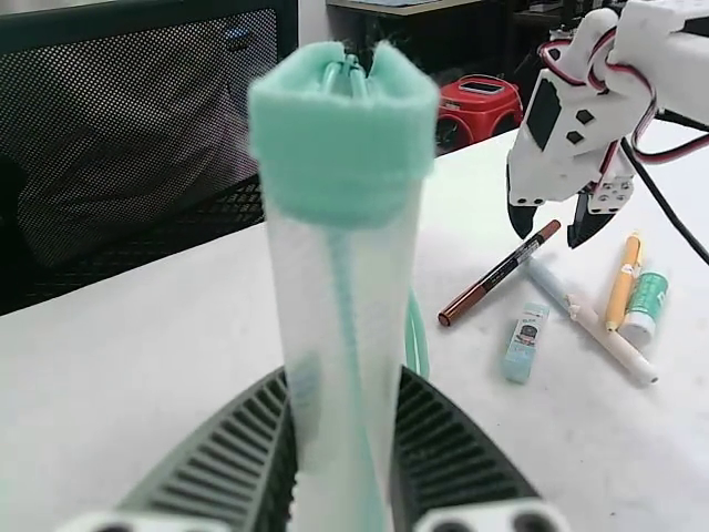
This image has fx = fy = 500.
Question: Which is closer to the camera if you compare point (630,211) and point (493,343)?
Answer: Point (493,343).

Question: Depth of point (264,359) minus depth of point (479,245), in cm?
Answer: -8.4cm.

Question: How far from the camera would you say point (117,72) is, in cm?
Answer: 60.4cm.

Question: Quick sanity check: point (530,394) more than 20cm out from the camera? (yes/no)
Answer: Yes.

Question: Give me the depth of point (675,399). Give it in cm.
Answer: 28.2cm.

